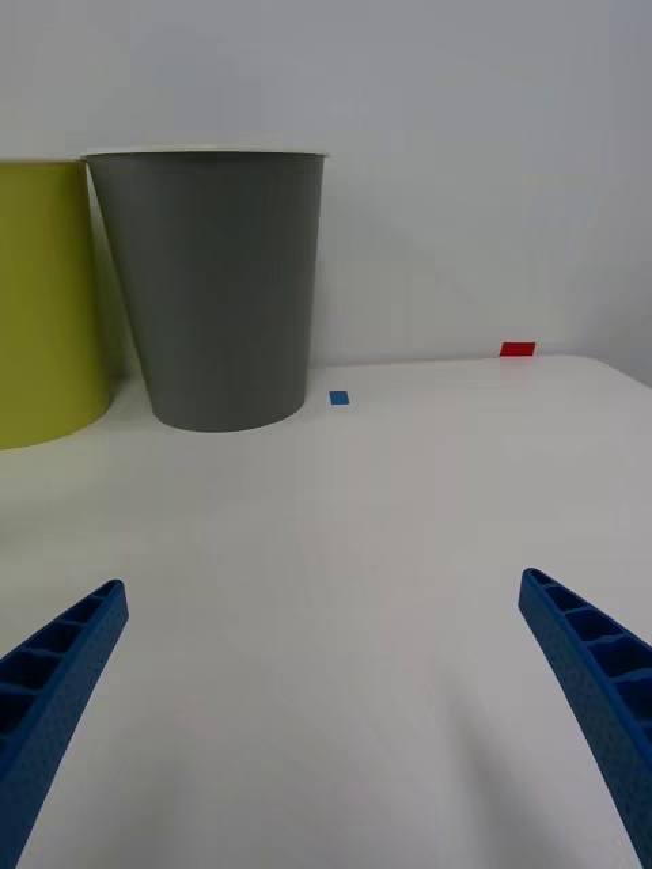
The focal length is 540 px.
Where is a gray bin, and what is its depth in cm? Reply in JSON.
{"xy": [218, 279], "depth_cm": 42.2}
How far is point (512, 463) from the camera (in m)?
0.430
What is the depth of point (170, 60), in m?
0.490
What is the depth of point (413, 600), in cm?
29.1
